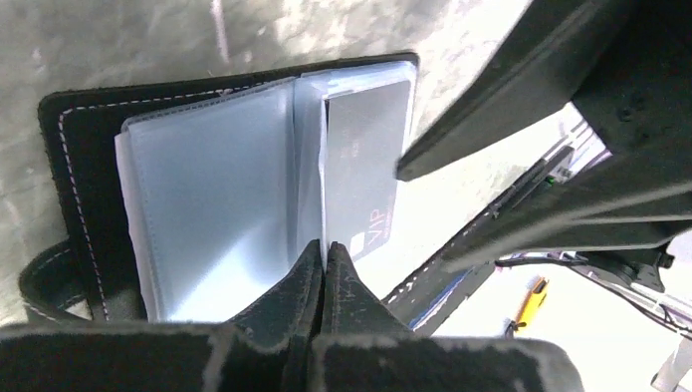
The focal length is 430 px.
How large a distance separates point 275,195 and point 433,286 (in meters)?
0.254

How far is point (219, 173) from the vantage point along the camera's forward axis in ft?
0.446

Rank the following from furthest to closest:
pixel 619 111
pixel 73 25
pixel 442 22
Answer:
pixel 442 22 > pixel 619 111 > pixel 73 25

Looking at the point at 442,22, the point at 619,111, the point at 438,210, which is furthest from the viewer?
the point at 438,210

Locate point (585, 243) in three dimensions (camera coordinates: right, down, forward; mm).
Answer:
(82, 16, 145)

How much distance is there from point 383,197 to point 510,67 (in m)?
0.100

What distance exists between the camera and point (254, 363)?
0.042 meters

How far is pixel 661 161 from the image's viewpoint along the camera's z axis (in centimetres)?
10.2

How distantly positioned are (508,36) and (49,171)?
0.134m

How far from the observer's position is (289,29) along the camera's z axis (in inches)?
5.80

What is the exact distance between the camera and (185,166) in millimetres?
125

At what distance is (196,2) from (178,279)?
0.271ft

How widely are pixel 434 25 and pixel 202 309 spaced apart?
16.6 cm

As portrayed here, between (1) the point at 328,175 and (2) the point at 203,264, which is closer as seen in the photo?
(2) the point at 203,264

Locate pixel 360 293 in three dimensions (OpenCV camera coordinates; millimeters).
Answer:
(3, 22, 96)

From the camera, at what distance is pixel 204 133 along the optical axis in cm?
12.7

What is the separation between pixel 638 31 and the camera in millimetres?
132

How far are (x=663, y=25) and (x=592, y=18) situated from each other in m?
0.026

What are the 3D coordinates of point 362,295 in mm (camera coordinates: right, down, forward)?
(4, 22, 95)

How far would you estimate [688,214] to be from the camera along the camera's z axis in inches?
4.98

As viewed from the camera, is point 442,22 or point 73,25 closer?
point 73,25

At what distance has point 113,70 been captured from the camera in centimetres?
11.1

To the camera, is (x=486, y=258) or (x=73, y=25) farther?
(x=486, y=258)
